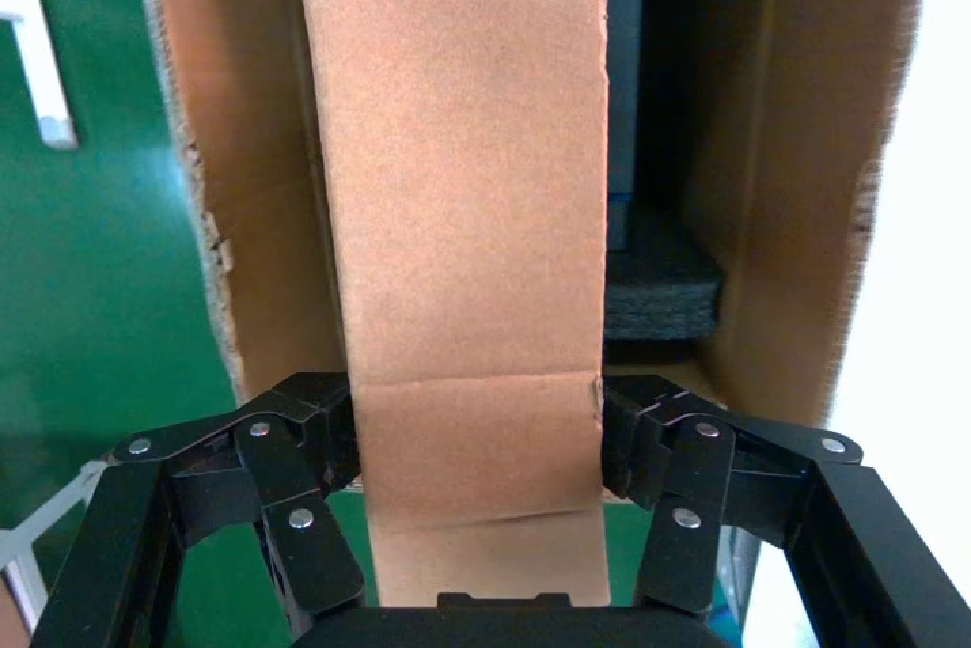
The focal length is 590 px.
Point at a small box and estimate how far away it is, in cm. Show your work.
Position in the image: (473, 239)
Edge pixels: (341, 301), (601, 299)
Size in pixels = √((601 - 341)² + (301 - 299)²) = 260 px
Physical size ≈ 5.5 cm
Depth = focal length · physical size / size in pixels = 590 · 5.5 / 260 = 12.5 cm
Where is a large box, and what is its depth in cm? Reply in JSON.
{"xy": [799, 200], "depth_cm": 30.8}
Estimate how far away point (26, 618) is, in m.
1.174
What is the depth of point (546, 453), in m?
0.133
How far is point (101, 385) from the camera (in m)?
1.637
